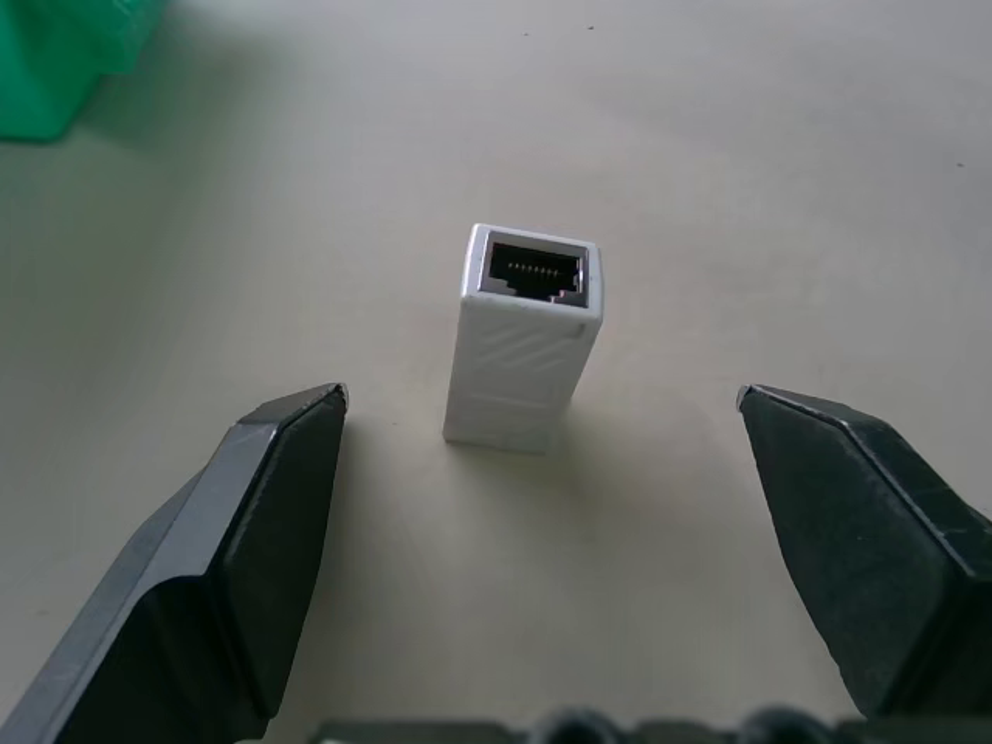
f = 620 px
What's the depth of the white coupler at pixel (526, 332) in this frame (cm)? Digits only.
8.7
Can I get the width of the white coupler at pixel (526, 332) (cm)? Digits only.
1.9
